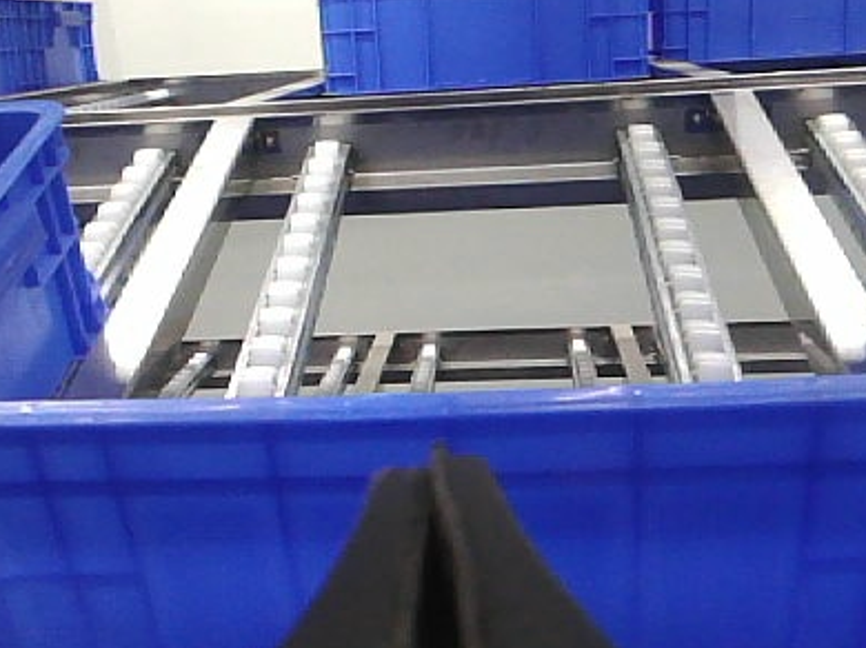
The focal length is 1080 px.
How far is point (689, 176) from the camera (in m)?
0.97
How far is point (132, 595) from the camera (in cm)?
45.3
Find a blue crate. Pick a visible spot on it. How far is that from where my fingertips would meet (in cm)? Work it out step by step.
Where the fingertips would meet: at (432, 545), depth ≈ 11.7 cm
Blue crate: at (522, 18), depth ≈ 130.5 cm
Forward = object depth - fingertip depth = 130.5 - 11.7 = 118.8 cm
Right of the fingertips ≈ 11.6 cm
Down from the fingertips ≈ -31.0 cm
Straight-line distance = sqrt(forward^2 + right^2 + down^2) = sqrt(118.8^2 + 11.6^2 + (-31.0)^2) = 123.3 cm
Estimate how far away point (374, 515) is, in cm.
9.8
